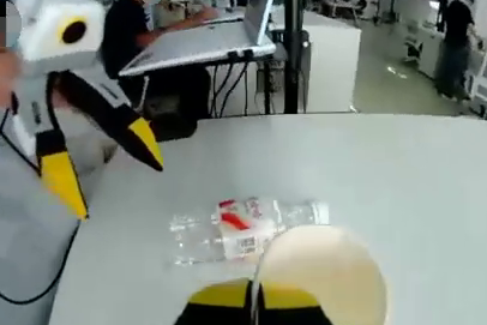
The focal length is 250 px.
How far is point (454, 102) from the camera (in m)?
2.38
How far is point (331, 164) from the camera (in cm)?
37.5
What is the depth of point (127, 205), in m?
0.32
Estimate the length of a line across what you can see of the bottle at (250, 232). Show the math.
Real span: about 5.4 cm
Endpoints: (246, 200), (253, 253)
Apparent span = sqrt((253 - 246)^2 + (253 - 200)^2) = 53 px
